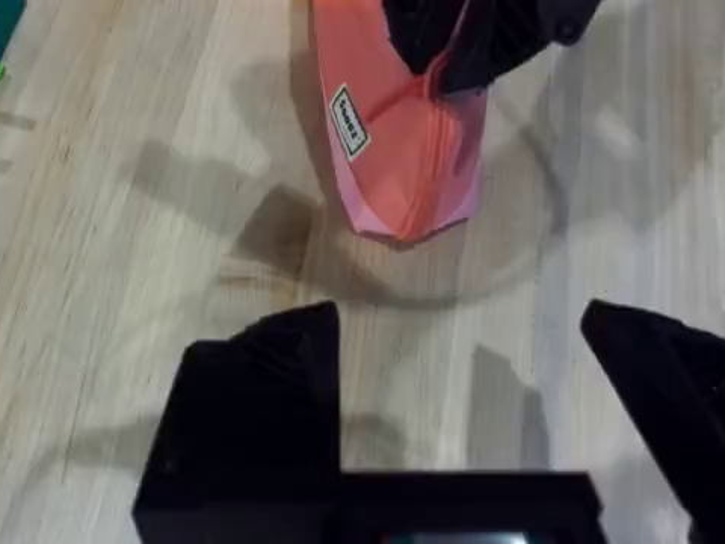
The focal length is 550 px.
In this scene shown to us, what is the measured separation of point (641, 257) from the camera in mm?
351

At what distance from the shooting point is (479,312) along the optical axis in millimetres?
322

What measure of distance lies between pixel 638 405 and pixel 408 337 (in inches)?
5.55

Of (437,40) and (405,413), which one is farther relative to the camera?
(405,413)

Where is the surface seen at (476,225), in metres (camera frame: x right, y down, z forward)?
(0.069, -0.028, 0.339)

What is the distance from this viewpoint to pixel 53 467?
0.26 metres

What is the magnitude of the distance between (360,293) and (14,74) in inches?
9.54

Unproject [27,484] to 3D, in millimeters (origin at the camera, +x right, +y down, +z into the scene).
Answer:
(-161, 102, 257)

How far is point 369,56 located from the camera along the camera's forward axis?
10.75 inches

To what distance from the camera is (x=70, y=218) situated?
0.30 m

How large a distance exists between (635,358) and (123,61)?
12.60 inches

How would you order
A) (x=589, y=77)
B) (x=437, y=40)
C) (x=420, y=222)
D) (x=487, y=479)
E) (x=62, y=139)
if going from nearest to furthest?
(x=487, y=479) < (x=437, y=40) < (x=420, y=222) < (x=62, y=139) < (x=589, y=77)

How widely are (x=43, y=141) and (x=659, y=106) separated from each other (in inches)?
15.66

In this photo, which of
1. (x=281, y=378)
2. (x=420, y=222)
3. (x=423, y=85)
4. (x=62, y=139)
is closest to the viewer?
(x=281, y=378)

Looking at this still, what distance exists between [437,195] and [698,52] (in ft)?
0.89

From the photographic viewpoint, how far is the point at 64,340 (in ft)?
0.92

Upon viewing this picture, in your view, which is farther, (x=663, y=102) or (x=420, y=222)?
(x=663, y=102)

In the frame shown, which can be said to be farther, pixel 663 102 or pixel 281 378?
pixel 663 102

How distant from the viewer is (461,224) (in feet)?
1.11

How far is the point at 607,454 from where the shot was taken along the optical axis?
0.31 m

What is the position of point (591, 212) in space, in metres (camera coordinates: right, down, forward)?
(0.144, -0.038, 0.355)

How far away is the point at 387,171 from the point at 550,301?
5.17 inches

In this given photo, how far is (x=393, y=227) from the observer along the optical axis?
30.0 cm
